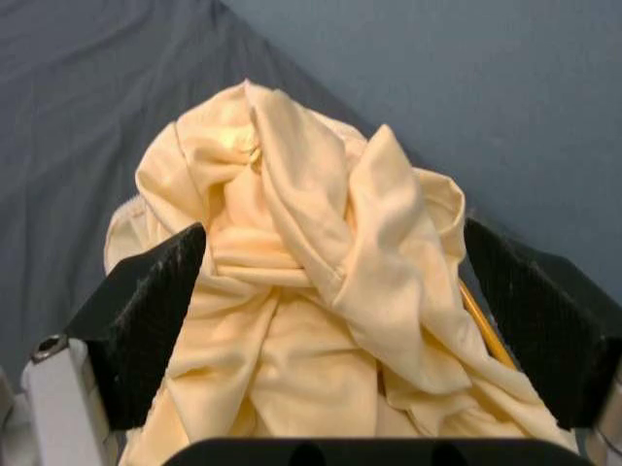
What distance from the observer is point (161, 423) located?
178 millimetres

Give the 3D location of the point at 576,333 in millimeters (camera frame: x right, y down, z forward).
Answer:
(64, 17, 74)

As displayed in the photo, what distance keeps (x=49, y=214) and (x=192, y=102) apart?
0.171m

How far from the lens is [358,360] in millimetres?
167

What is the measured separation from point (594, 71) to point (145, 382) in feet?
1.349

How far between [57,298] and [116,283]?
22.2 cm

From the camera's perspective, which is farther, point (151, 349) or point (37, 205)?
point (37, 205)

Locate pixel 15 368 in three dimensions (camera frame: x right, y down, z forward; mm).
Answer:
(-210, 71, 223)

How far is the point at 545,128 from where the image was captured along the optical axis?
33.9 cm

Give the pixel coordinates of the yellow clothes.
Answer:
(292,292)

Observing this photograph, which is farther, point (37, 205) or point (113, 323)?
point (37, 205)

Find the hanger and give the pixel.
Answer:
[490,335]

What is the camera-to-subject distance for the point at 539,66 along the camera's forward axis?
1.060ft

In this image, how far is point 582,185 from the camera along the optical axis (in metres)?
0.337

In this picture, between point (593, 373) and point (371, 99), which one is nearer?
point (593, 373)

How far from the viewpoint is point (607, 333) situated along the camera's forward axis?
69 millimetres

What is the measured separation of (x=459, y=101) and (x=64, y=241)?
43.0 centimetres

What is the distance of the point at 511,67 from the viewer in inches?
13.34

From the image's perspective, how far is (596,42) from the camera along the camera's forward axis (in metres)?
0.292
